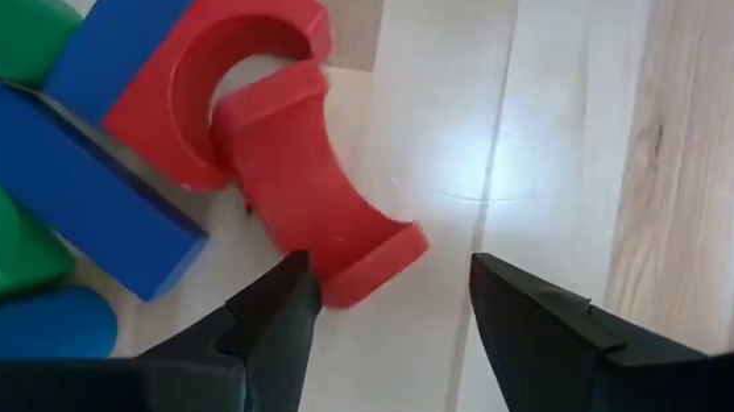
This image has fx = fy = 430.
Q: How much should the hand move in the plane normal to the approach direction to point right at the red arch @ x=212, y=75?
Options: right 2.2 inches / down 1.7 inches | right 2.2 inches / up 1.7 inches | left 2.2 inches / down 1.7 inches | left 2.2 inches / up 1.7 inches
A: left 2.2 inches / up 1.7 inches
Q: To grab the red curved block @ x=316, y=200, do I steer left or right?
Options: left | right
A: left
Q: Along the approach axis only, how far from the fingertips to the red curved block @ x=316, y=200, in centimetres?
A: 1.1 centimetres.
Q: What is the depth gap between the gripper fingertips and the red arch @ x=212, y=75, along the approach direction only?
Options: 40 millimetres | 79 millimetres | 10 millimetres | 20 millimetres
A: 40 millimetres
